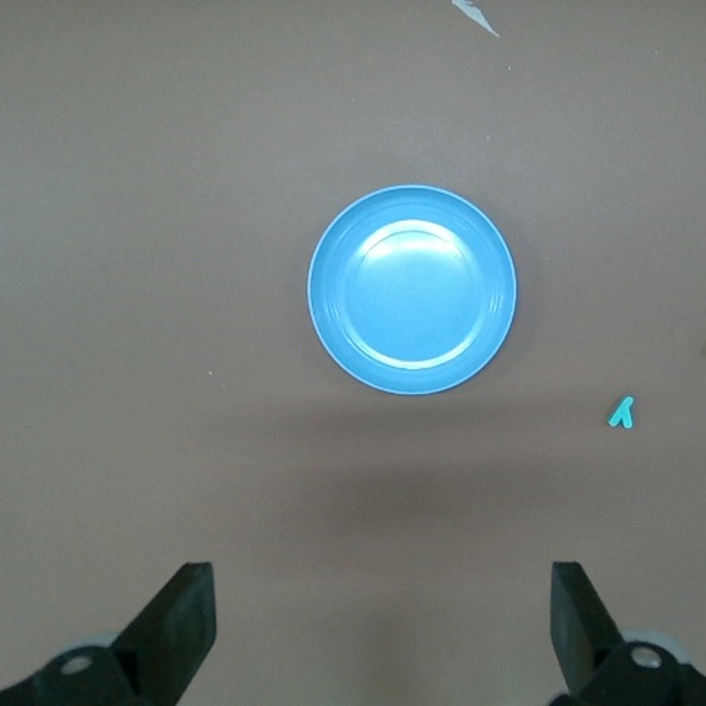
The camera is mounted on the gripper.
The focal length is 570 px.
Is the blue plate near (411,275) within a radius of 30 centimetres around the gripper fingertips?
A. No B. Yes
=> A.
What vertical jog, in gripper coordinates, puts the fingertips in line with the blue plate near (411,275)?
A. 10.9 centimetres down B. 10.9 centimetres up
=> B.
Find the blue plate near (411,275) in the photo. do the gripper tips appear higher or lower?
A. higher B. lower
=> B.
